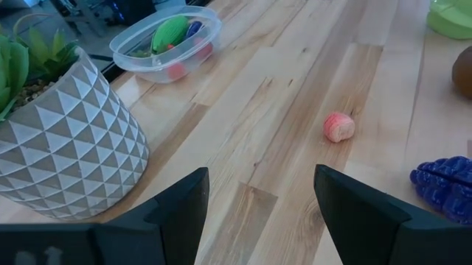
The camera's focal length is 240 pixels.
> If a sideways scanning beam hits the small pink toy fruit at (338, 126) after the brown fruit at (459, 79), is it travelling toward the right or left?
Left
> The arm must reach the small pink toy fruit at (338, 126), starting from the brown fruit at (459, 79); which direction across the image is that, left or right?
Left
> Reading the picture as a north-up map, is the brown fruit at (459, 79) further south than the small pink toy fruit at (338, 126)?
No
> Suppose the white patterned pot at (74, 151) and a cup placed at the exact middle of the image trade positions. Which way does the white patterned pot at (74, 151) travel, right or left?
Right
